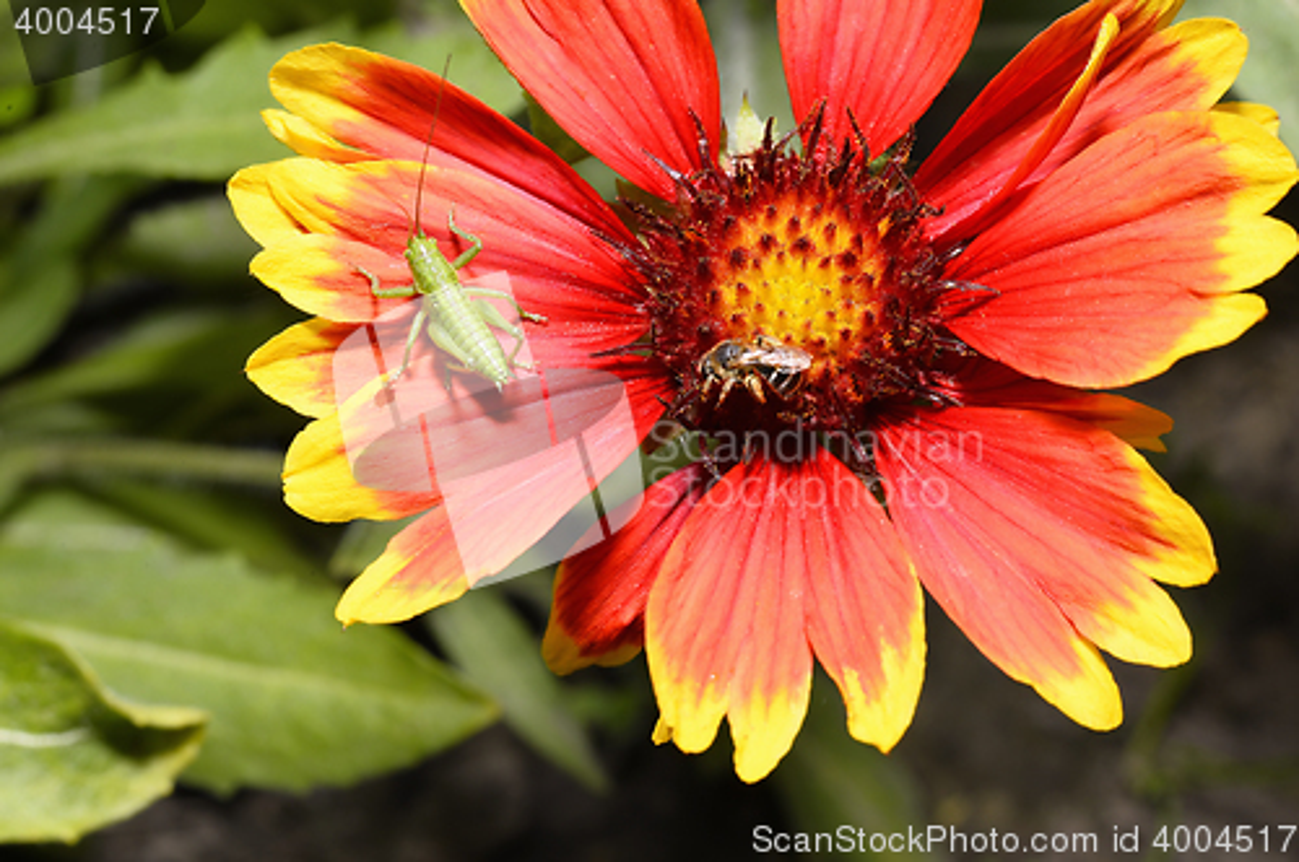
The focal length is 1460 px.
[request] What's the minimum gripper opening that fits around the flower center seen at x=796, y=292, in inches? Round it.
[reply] Around 1 inch across.
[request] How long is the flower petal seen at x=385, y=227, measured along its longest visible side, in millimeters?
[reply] I'd put the flower petal seen at x=385, y=227 at 28 millimeters.
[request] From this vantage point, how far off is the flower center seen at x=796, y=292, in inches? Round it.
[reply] Estimated at 4 inches.
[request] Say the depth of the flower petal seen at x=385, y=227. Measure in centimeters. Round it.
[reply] It's roughly 10 centimeters from the lens.
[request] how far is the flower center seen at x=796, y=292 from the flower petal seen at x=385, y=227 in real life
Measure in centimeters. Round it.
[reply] Estimated: 3 centimeters.
